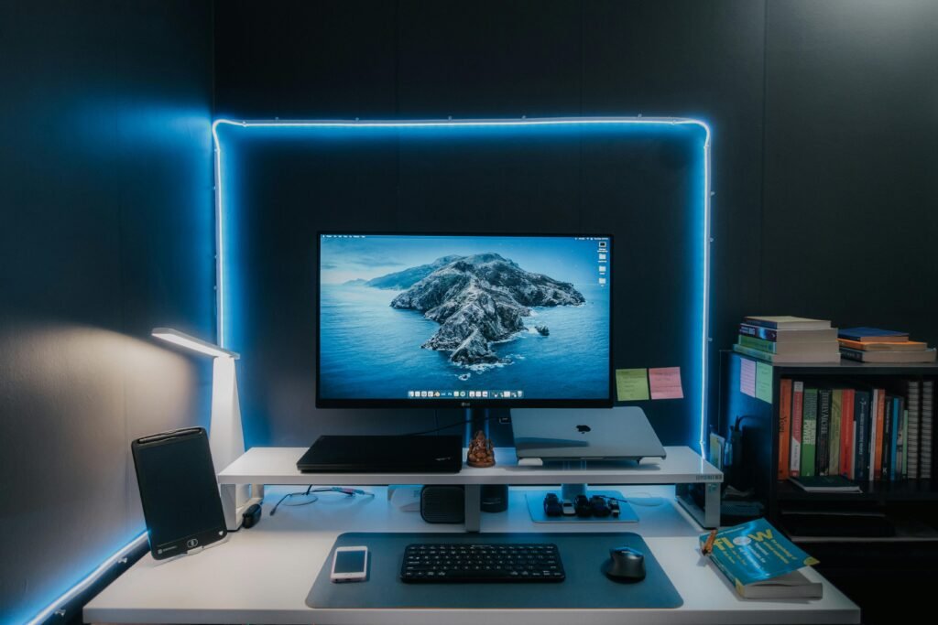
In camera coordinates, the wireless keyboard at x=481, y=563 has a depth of 118.5 cm.
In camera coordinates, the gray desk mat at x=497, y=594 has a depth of 111.6 cm.
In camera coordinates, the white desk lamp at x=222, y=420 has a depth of 142.0 cm.
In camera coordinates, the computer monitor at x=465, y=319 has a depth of 142.7 cm.
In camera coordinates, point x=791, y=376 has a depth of 146.5 cm.
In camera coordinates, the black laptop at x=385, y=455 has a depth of 139.4 cm.
